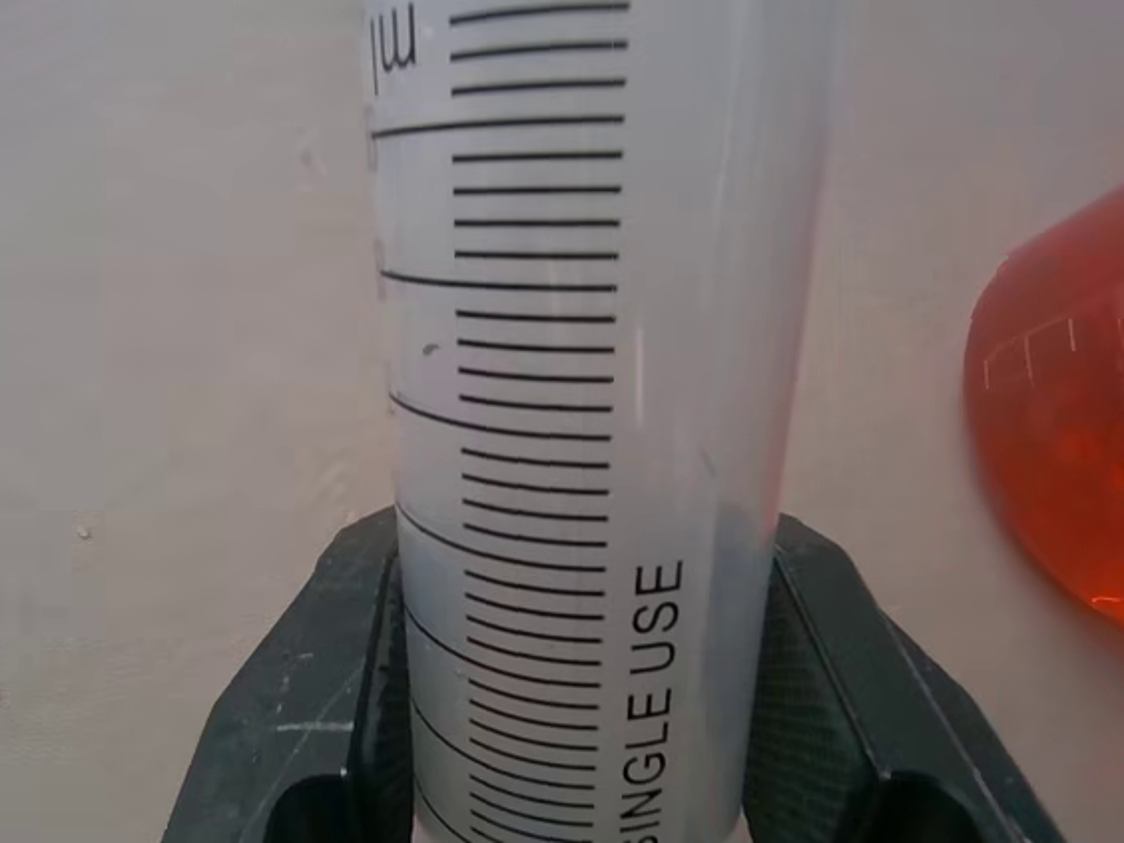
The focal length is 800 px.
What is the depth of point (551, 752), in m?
0.067
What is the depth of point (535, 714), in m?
0.066
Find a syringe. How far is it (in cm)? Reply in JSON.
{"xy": [594, 168], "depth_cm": 5.8}
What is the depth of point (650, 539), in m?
0.061
